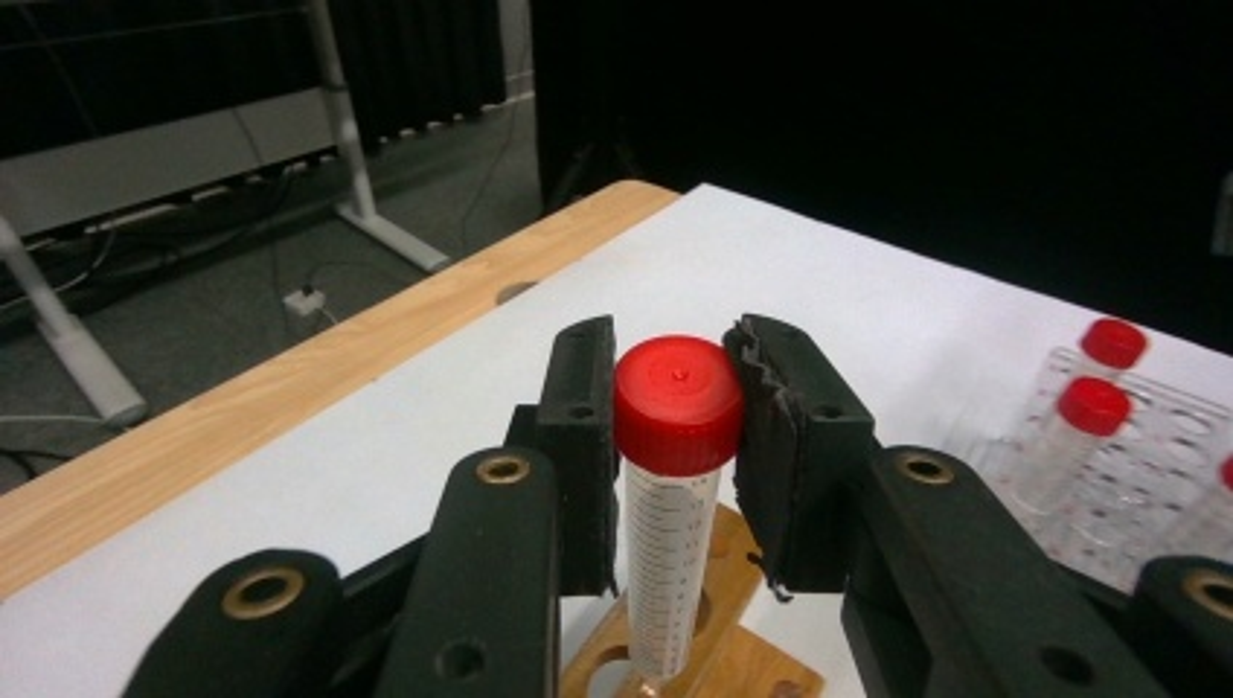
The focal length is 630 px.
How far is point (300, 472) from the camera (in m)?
0.35
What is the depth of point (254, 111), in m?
1.50
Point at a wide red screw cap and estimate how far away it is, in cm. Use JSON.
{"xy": [1115, 341], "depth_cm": 25.2}
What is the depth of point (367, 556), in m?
0.31
